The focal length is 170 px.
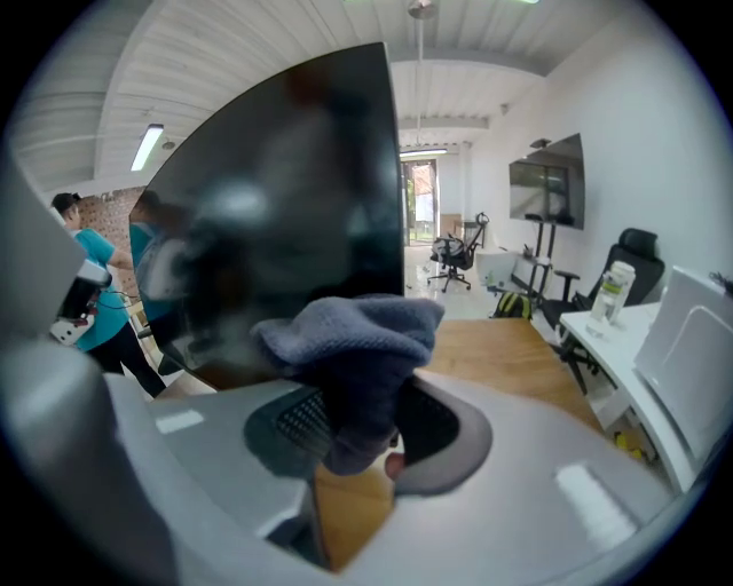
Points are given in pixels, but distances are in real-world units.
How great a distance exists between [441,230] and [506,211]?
224.6 cm

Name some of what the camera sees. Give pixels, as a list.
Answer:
- monitor [285,193]

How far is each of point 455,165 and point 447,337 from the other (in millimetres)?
4987

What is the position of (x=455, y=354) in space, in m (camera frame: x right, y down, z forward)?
(0.212, 0.167, 0.382)

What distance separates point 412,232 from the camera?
197.91 inches

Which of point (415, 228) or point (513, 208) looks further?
point (415, 228)

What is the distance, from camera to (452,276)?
224.4 cm

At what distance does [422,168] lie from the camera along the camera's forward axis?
13.755ft

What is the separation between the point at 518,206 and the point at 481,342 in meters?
2.083

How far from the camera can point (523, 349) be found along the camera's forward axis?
338mm

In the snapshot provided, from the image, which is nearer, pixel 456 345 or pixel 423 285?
pixel 456 345

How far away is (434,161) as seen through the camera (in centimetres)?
394.5

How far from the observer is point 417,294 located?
2.147 meters

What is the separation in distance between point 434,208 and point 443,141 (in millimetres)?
1815

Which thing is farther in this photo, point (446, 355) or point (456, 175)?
point (456, 175)

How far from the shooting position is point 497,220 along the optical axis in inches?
99.57

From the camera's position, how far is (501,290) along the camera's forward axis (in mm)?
1938

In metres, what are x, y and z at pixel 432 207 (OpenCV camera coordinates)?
(1.821, -2.264, 4.554)
